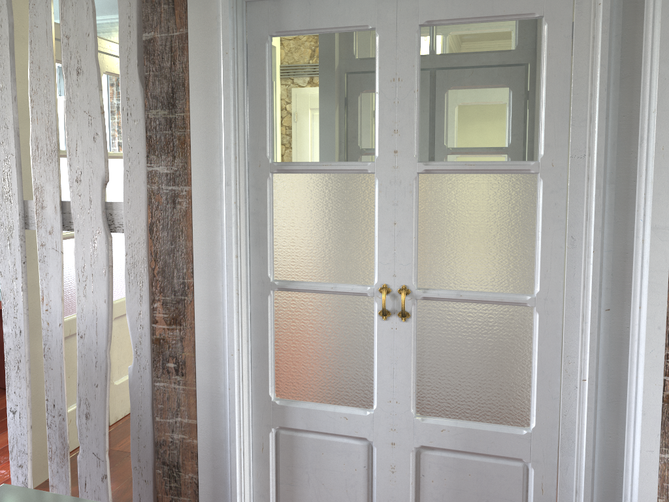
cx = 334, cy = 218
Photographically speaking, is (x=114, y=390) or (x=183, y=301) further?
(x=114, y=390)

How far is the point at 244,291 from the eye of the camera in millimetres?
2032

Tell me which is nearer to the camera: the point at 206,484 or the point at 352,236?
the point at 352,236

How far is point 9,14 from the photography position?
7.37 feet

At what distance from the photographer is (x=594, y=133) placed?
64.5 inches

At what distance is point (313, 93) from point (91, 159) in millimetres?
910

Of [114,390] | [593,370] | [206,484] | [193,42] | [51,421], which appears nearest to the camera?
[593,370]

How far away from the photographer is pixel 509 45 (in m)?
1.75

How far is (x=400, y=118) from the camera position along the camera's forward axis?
1.85m

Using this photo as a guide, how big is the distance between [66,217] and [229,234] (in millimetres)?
751

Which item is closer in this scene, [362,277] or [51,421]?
[362,277]

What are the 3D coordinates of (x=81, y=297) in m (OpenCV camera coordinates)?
(-0.99, 0.31, 2.26)

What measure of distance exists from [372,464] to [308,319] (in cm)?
55

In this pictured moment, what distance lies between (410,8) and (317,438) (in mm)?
1483

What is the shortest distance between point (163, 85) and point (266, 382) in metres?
1.11

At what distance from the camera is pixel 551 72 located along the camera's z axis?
5.62 ft

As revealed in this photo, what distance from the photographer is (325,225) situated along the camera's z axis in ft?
6.46

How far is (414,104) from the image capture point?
6.02ft

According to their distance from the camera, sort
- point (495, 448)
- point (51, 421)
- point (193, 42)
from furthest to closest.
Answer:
point (51, 421)
point (193, 42)
point (495, 448)

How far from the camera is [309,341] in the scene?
2.02m

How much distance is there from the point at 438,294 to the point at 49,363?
1.59 meters

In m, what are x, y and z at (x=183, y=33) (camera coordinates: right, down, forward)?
(-0.52, -0.64, 1.99)

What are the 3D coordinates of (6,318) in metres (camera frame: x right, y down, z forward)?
(-1.35, 0.41, 2.37)
